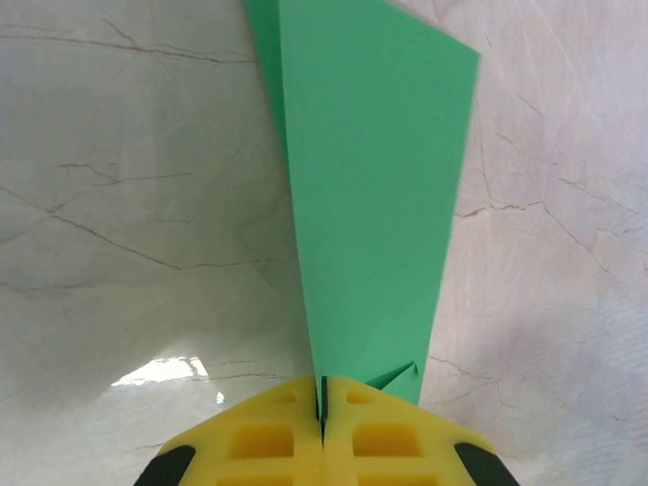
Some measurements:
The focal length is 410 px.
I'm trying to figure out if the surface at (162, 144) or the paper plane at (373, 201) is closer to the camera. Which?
the surface at (162, 144)
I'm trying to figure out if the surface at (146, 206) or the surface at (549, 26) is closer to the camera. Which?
the surface at (146, 206)
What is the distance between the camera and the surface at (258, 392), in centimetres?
about 12.4 cm
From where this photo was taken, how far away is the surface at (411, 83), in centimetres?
about 13.0 cm
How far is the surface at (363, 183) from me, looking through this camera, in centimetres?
about 12.8 cm
